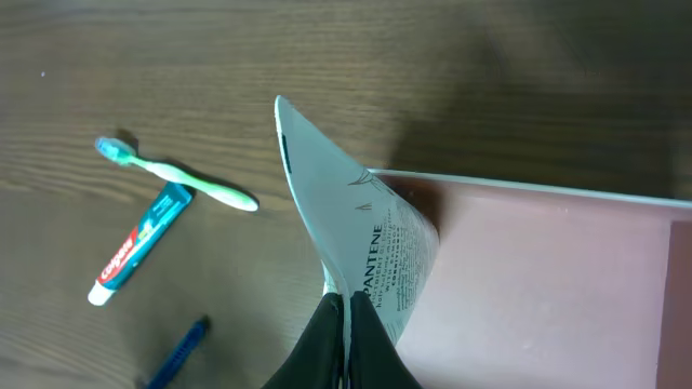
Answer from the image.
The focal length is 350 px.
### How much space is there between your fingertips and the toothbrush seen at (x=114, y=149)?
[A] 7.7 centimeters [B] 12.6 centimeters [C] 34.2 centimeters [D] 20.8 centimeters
C

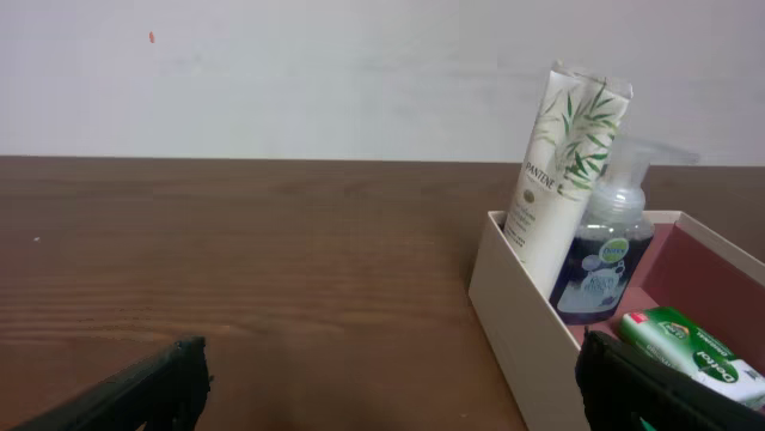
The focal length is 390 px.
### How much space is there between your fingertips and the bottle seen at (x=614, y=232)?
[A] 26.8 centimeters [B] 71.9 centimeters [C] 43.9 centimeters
A

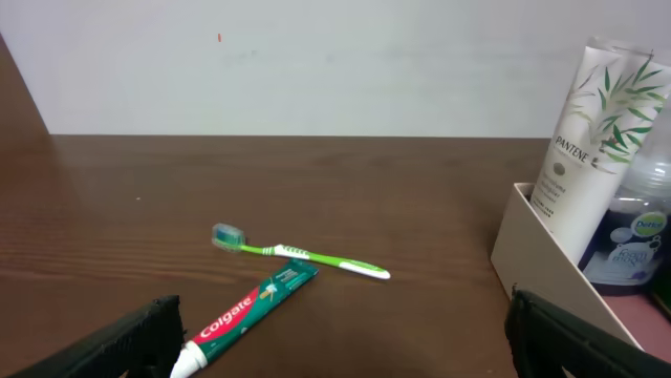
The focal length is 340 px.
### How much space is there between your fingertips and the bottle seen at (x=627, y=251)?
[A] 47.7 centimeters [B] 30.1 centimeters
B

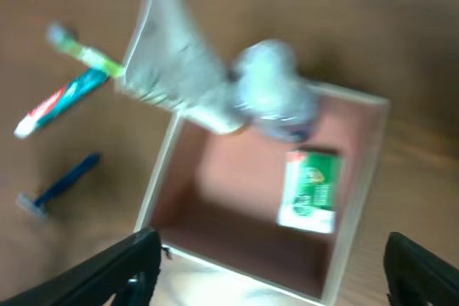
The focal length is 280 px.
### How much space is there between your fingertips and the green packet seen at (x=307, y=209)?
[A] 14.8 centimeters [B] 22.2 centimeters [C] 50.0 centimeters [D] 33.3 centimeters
B

